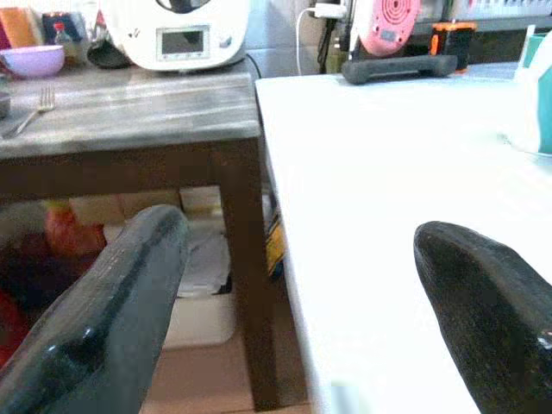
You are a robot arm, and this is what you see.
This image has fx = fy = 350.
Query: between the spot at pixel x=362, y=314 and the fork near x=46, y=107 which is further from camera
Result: fork near x=46, y=107
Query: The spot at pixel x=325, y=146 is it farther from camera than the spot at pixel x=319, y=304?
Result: Yes.
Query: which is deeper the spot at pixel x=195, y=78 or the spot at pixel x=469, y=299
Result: spot at pixel x=195, y=78
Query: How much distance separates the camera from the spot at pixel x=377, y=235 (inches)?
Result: 8.4
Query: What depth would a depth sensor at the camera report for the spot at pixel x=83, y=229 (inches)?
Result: 41.6
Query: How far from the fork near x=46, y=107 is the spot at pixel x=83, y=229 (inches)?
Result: 23.1
